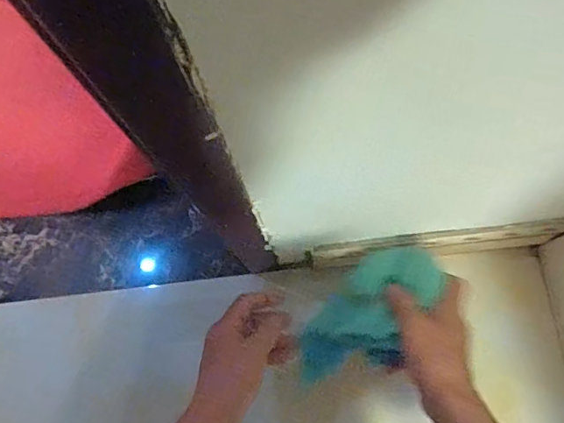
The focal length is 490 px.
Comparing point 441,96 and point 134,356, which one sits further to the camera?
point 134,356

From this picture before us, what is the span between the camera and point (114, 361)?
0.58 m

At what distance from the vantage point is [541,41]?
0.43m

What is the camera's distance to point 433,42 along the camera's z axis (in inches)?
18.09

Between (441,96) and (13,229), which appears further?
(13,229)

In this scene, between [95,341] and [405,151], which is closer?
[405,151]

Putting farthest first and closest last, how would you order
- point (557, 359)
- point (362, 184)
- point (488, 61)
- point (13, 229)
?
1. point (13, 229)
2. point (557, 359)
3. point (362, 184)
4. point (488, 61)

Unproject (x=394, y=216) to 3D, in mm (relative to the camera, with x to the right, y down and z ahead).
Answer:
(117, 5, 511)

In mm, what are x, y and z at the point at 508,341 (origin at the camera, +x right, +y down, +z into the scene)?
(273, 156, 594)

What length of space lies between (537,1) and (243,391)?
0.41 metres

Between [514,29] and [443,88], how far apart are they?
7.6cm

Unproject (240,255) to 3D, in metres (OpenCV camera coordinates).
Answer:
(-0.051, 0.054, 0.609)

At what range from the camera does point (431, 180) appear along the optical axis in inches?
19.53

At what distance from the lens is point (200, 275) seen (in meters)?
0.61

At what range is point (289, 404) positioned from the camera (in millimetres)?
564

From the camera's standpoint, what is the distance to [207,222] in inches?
24.09

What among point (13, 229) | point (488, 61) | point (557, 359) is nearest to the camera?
point (488, 61)

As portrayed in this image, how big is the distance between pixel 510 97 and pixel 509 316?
280 millimetres

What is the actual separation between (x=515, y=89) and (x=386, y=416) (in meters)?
0.37

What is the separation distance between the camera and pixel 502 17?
0.43m

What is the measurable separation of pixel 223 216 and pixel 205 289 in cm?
9.2

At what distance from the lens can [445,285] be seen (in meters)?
0.46

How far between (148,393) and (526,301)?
462 millimetres
